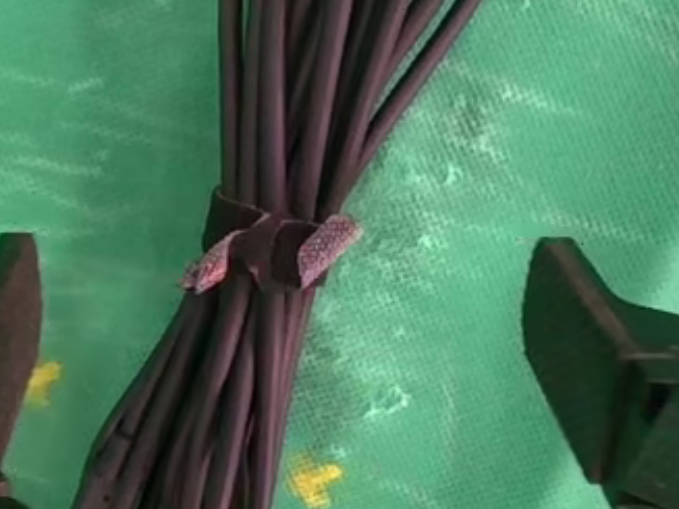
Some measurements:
Q1. How far away from the viewer does the coil located at x=329, y=25 sit?
(1) 147mm (2) 227mm
A1. (1)

Q2. Compare the depth of the point at x=287, y=262 and the point at x=459, y=177; which is closer to the camera?
(1) the point at x=459, y=177 (2) the point at x=287, y=262
A2. (2)

Q3. depth from camera for the point at x=57, y=383
(1) 804mm (2) 392mm (3) 191mm (4) 93mm
A3. (3)

Q4. Please compare the point at x=119, y=90 and the point at x=615, y=381 and say which is nearer to the camera.
(1) the point at x=615, y=381 (2) the point at x=119, y=90
A4. (1)

Q5. What's farther from the viewpoint: the point at x=297, y=25 or the point at x=212, y=156?
(1) the point at x=297, y=25 (2) the point at x=212, y=156
A5. (2)

